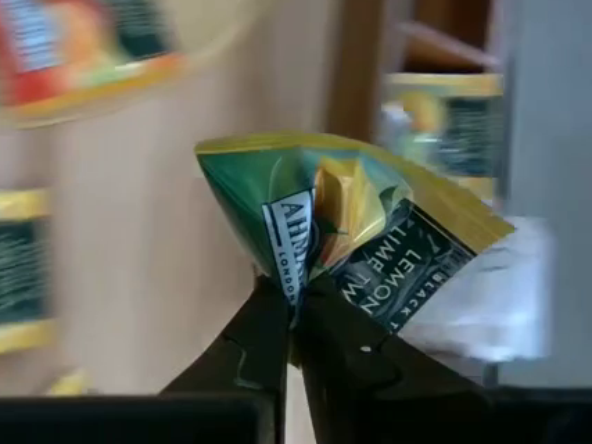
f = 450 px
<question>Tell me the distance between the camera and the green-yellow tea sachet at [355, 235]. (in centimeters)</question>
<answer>10.4 centimeters</answer>
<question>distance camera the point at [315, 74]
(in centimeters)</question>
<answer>25.4 centimeters</answer>
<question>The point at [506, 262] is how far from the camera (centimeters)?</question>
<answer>21.4 centimeters</answer>
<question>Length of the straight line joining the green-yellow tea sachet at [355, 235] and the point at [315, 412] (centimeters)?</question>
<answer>3.9 centimeters</answer>
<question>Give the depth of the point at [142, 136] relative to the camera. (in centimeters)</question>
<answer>20.7 centimeters</answer>
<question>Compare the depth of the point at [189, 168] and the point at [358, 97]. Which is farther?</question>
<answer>The point at [358, 97]</answer>
